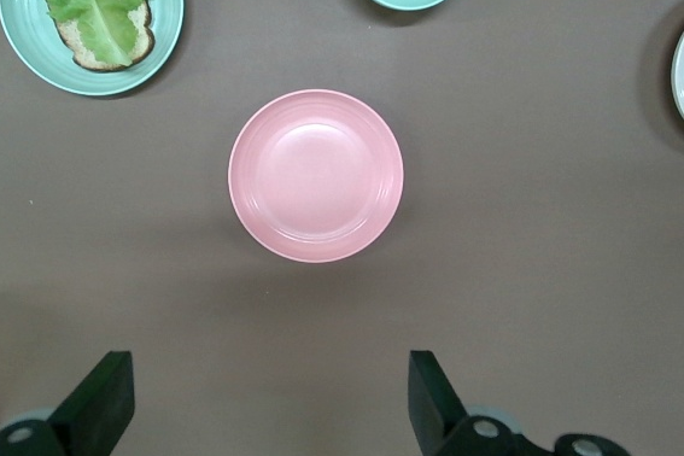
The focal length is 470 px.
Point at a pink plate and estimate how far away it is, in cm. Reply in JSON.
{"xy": [315, 168], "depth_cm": 55.3}
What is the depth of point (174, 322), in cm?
57.9
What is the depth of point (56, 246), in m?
0.564
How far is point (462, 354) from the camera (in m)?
0.589
